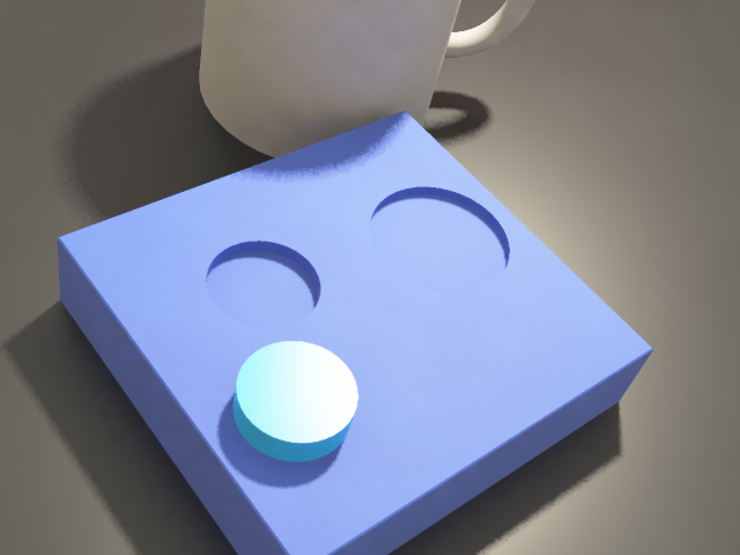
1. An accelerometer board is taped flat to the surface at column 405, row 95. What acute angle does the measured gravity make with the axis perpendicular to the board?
90°.
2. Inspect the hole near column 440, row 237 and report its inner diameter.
2in.
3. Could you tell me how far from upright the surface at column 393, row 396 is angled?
90°.
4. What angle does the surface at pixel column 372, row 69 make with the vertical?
0°.
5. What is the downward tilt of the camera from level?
47°.
